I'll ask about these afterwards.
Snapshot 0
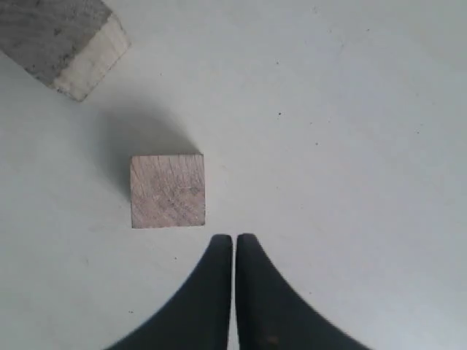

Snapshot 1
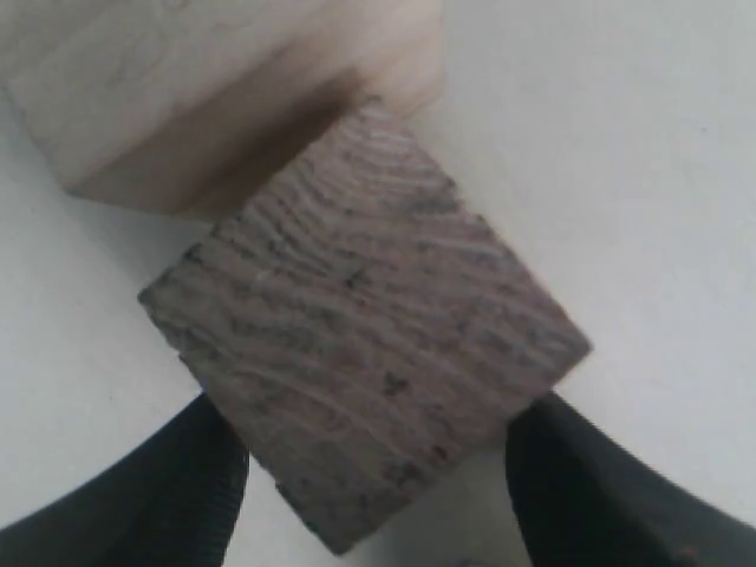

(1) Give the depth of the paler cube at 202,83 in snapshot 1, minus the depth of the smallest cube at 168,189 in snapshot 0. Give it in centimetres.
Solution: -11
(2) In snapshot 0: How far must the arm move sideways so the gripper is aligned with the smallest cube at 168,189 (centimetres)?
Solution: left: 3
